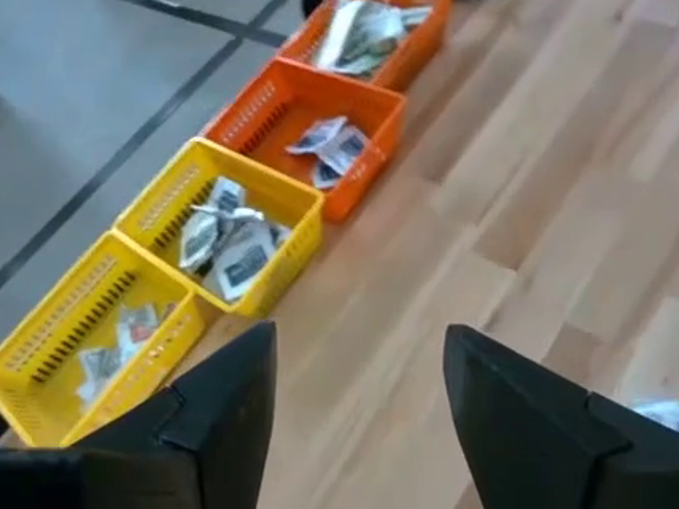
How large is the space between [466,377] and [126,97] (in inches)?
89.34

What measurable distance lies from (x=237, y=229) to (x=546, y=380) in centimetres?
35.1

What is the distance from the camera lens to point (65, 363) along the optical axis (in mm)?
415

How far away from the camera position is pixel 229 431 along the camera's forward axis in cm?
7.0

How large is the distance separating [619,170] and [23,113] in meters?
2.467

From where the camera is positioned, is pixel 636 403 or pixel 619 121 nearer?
pixel 636 403

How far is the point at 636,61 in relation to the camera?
45.8 centimetres

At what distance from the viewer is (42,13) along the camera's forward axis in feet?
8.628

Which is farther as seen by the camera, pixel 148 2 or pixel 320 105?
pixel 148 2

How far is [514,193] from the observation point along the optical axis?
16.34 inches

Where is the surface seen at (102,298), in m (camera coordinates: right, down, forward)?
(-0.201, 0.037, 0.427)

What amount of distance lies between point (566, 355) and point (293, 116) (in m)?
0.326

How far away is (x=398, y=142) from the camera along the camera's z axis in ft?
1.483

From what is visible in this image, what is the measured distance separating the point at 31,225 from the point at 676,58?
6.434 ft

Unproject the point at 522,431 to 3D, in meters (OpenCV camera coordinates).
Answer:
(0.026, 0.026, 0.075)

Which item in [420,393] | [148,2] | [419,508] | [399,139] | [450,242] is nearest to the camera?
[419,508]

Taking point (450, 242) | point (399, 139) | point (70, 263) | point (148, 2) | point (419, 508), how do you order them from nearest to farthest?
point (419, 508) < point (450, 242) < point (399, 139) < point (70, 263) < point (148, 2)

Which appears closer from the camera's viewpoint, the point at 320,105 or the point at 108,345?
the point at 108,345

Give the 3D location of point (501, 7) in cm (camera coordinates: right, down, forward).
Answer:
(16.5, -25.2, 53.6)

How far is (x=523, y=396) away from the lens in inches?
2.93

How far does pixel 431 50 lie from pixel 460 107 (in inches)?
3.06

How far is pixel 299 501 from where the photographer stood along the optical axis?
1.077ft

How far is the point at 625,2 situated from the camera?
0.499m
